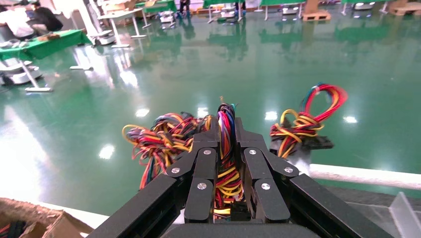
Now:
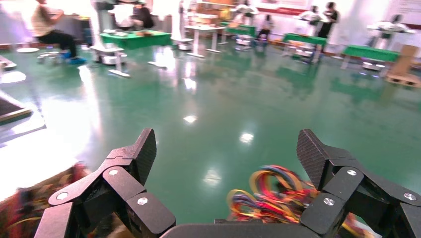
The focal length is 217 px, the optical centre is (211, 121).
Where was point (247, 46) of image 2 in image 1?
[172, 22]
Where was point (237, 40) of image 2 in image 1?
[160, 19]
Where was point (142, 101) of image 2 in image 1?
[77, 111]
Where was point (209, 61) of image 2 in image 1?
[138, 49]
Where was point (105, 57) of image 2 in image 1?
[12, 76]
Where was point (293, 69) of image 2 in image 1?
[223, 33]
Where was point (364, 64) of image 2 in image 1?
[283, 10]
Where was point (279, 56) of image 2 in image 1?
[206, 24]
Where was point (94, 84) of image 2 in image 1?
[14, 110]
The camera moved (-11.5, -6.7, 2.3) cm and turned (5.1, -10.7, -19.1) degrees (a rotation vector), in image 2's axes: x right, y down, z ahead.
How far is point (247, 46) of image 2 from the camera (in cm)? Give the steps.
Same point in image 1: (172, 22)
Lens distortion: small
With the camera's turn undone = (172, 22) rotated by (-5.1, 10.7, 19.1) degrees = (243, 44)
Disparity in x = 243 - 247 = -4 px, too small to triangulate
Depth: about 634.4 cm
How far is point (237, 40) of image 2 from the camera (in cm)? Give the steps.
Same point in image 1: (160, 19)
Lens distortion: small
With the camera's turn undone = (160, 19) rotated by (-5.1, 10.7, 19.1) degrees = (233, 39)
Disparity in x = 233 - 237 = -4 px, too small to triangulate
Depth: about 657.7 cm
